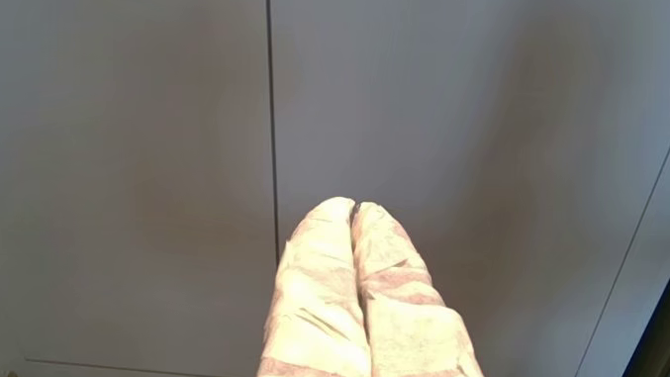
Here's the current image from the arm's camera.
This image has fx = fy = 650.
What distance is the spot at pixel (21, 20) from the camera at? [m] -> roughly 0.735 m
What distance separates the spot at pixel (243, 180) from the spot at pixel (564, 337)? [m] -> roughly 0.526 m
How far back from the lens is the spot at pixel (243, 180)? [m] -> roughly 0.848 m
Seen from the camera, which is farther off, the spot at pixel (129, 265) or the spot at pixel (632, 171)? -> the spot at pixel (129, 265)
